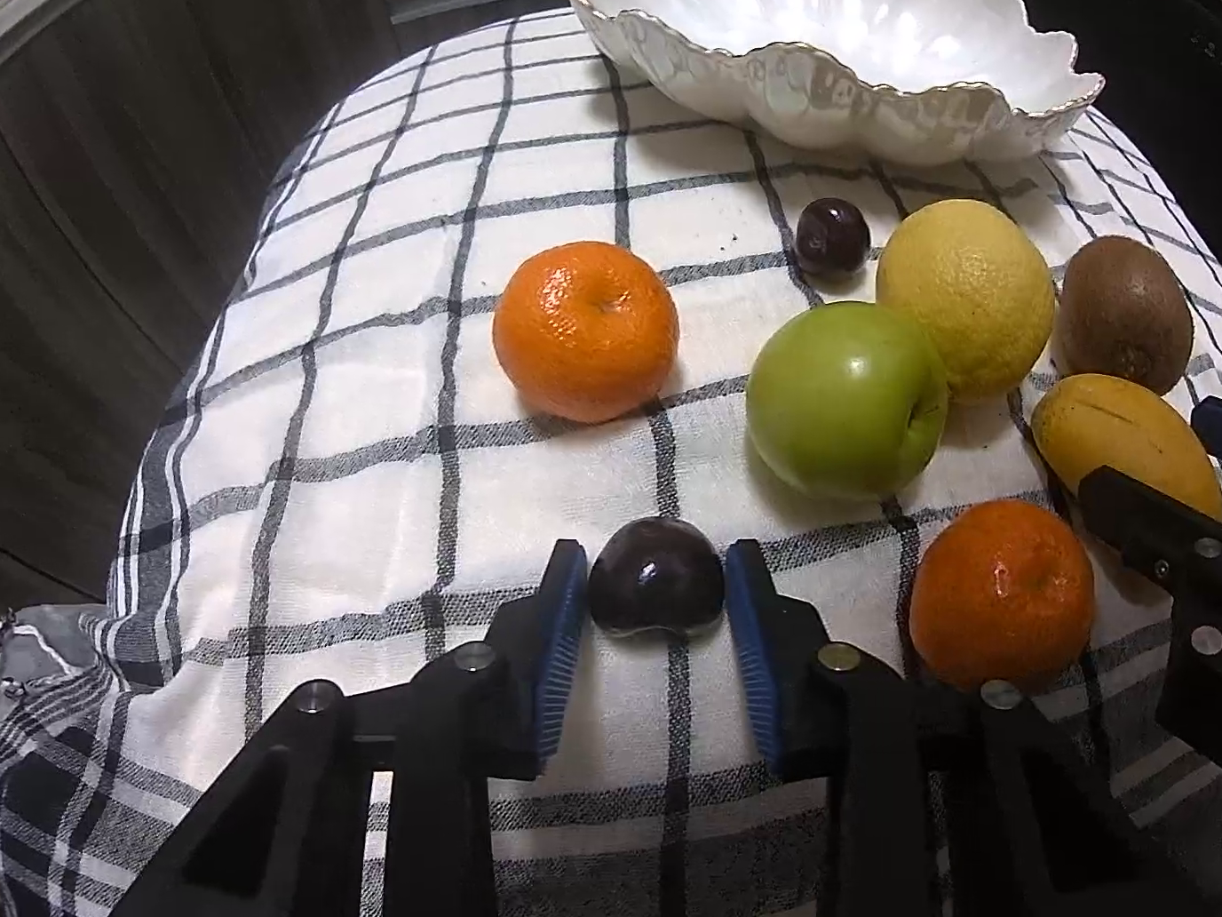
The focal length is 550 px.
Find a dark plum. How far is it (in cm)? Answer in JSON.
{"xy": [658, 584], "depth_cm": 10.5}
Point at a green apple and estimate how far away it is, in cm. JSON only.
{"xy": [845, 400], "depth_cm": 10.4}
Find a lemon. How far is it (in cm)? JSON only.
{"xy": [969, 298], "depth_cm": 11.6}
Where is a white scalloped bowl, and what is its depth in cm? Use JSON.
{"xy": [840, 44], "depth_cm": 28.6}
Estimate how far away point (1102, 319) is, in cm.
12.7
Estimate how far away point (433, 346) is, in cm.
16.6
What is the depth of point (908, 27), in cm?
27.7
